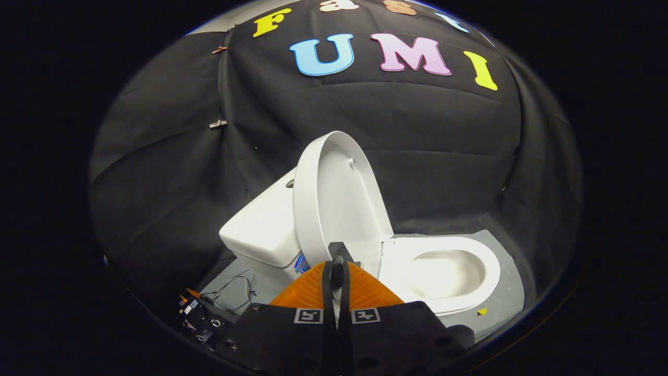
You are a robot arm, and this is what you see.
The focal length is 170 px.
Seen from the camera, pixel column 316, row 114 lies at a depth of 72 centimetres.
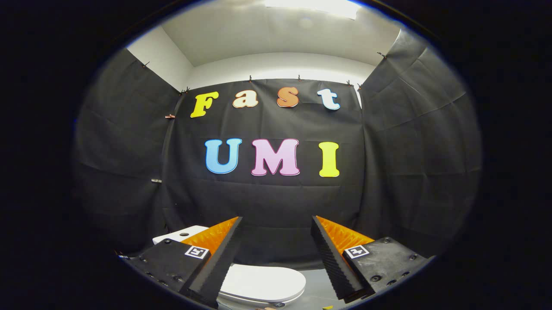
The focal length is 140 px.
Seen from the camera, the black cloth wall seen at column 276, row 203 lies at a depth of 96 centimetres.
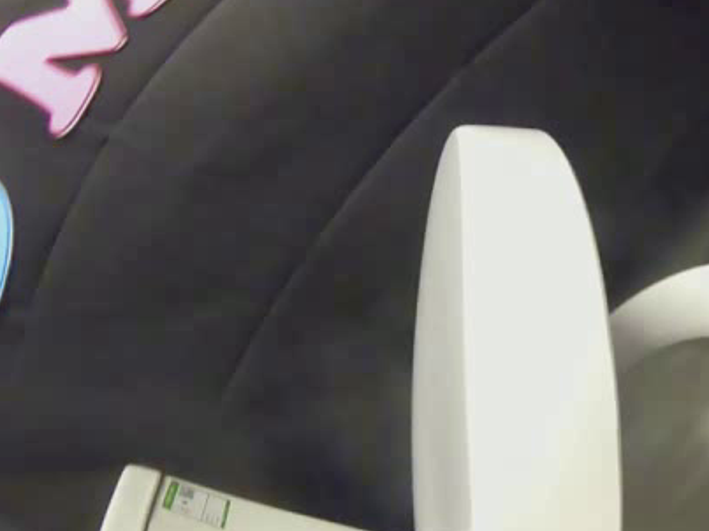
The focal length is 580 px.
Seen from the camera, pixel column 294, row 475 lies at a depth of 98 centimetres.
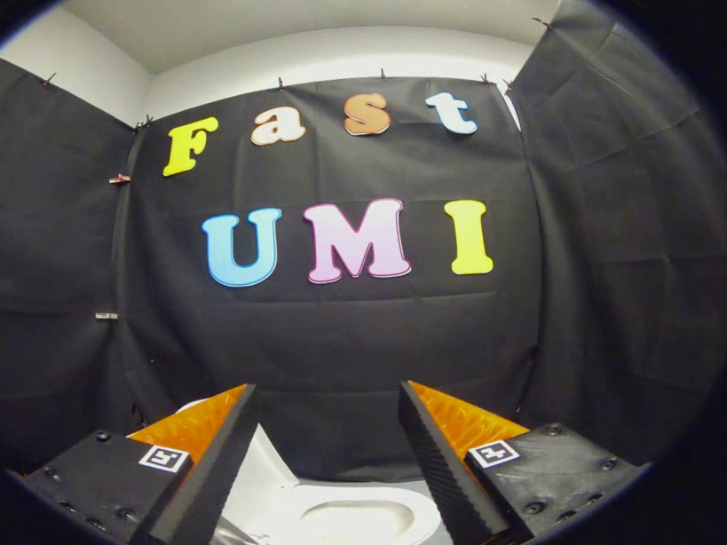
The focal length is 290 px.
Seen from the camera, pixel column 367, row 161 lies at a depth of 108 centimetres.
